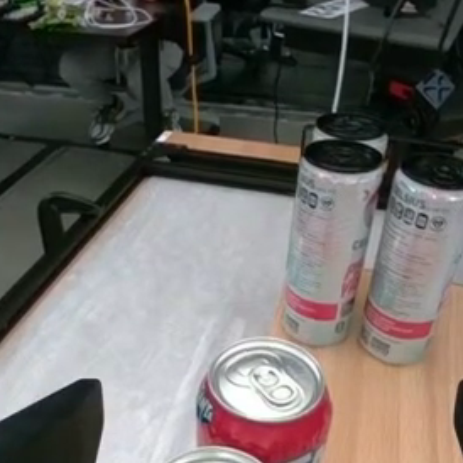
Which side of the black-topped metal can at pixel (x=342, y=168) would you tap to send it toward the middle of the picture, left or right? right
If the camera were focused on the black-topped metal can at pixel (x=342, y=168), would switching to the red can at pixel (x=262, y=399) mean focusing nearer? yes
Reading the image from its left edge, does the red can at pixel (x=262, y=399) come later than the black-topped metal can at pixel (x=342, y=168)? no
With focus locked on the red can at pixel (x=262, y=399), does the black-topped metal can at pixel (x=342, y=168) sit behind the focus or in front of the focus? behind the focus
When the wrist drifts right in the image from above the tall can at pixel (x=435, y=196), is it going toward or away from the red can at pixel (x=262, y=399)? away from
Does a band rising from the image's bottom edge touch the red can at pixel (x=262, y=399) before it touches the black-topped metal can at pixel (x=342, y=168)? yes
